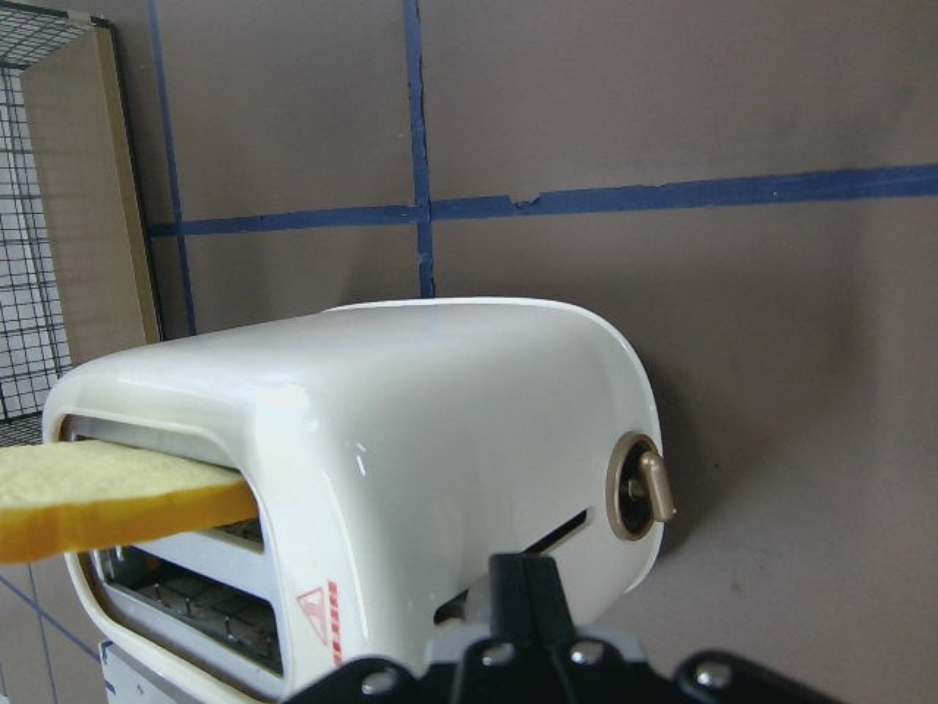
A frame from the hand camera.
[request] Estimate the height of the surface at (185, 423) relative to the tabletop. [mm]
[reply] 163 millimeters.
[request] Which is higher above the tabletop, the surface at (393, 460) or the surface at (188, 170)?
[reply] The surface at (393, 460).
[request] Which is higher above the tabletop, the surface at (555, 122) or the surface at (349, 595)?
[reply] The surface at (349, 595).
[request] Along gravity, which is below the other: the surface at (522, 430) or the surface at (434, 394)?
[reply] The surface at (522, 430).
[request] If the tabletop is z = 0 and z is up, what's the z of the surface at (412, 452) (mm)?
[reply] 140 millimeters.
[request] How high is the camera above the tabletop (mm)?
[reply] 263 millimeters.
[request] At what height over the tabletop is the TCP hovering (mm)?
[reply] 145 millimeters.
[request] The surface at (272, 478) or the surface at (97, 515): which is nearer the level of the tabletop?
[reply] The surface at (272, 478).
